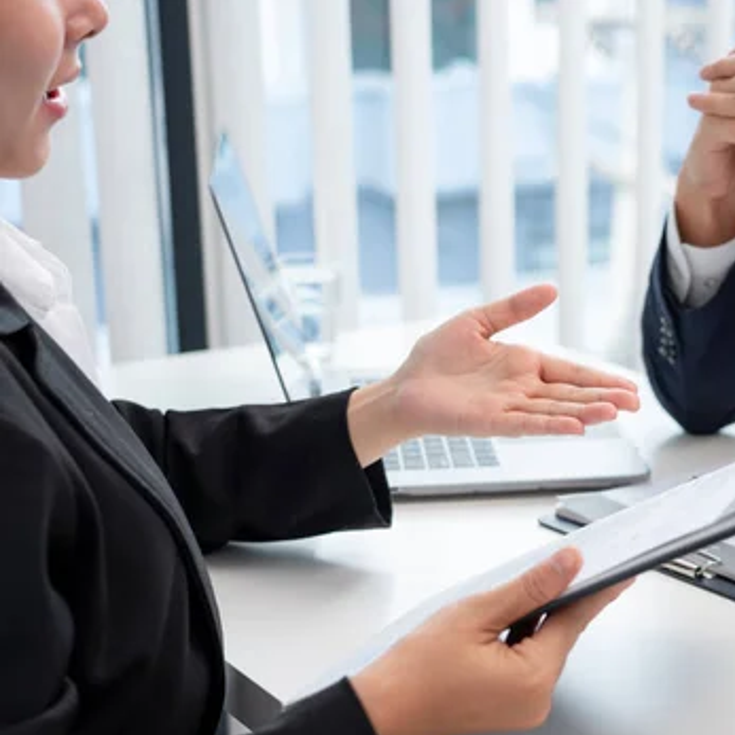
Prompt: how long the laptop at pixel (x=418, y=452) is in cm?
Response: Approximately 36 cm.

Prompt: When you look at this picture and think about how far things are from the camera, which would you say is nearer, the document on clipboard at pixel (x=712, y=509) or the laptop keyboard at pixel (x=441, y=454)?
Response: The document on clipboard is the nearer one.

